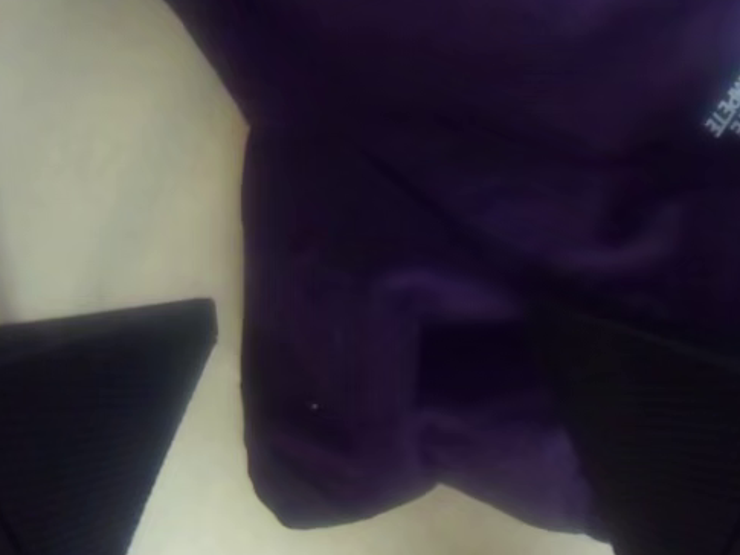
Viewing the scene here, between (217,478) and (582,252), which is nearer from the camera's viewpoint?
(582,252)

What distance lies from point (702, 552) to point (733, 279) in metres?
0.103

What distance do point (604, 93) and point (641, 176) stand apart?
0.114 feet

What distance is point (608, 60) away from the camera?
0.158 metres

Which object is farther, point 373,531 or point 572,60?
point 373,531

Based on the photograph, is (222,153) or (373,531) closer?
(373,531)

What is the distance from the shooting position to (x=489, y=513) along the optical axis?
178 millimetres

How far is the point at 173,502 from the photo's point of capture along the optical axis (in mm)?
224

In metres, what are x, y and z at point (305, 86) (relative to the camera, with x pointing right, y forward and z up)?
(-0.022, 0.171, 0.066)

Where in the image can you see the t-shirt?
(347, 395)

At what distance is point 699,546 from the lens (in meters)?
0.058

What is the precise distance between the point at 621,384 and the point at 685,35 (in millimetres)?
148

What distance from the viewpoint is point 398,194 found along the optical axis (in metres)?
0.156

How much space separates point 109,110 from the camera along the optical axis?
0.250 metres

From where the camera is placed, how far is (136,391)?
8.0 centimetres

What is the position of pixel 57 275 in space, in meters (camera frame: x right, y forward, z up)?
(-0.175, 0.258, -0.006)

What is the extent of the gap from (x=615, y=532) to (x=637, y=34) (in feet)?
0.530

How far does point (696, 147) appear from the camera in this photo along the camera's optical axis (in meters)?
0.150
